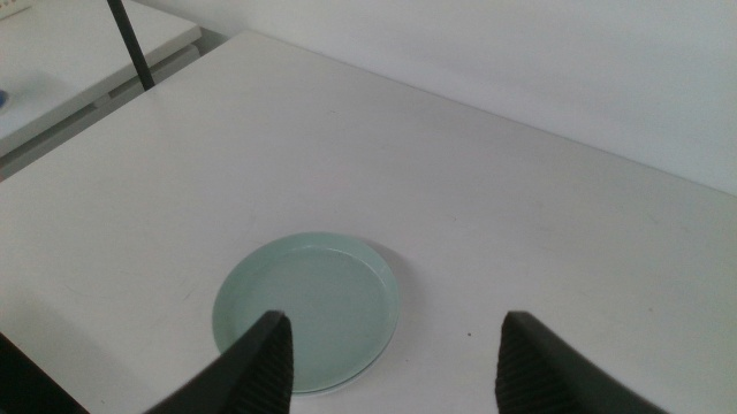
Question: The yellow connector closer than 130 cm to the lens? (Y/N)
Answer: I don't see a yellow connector.

Question: Hey, which is nearer the camera, pixel (279, 225) or pixel (327, 76)? Answer in a sentence.
Answer: Between pixel (279, 225) and pixel (327, 76), the one more in the foreground is pixel (279, 225).

Question: I want to know how far the dark pole is from the camera. I need it in cm. Answer in a sentence.
Answer: In this image, the depth of the dark pole is roughly 79.4 cm.

Question: what is distance of pixel (333, 131) to the camera
I need it in cm. Answer in a sentence.
Answer: The distance between the camera and pixel (333, 131) comes out to 73.0 cm.

